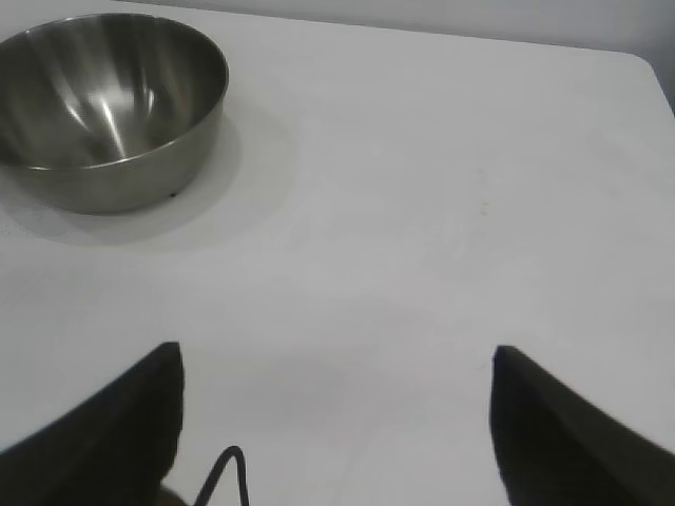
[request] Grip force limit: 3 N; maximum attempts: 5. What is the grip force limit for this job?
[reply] The grip force limit is 3 N.
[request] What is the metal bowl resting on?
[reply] A white tabletop
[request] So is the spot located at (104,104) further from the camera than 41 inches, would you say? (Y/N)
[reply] N.
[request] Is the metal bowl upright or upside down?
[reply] The bowl is upright.
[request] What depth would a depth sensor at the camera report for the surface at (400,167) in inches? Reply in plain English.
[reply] Roughly 18 inches from the viewpoint.
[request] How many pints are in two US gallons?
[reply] 16 pints
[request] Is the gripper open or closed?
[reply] The gripper is open.
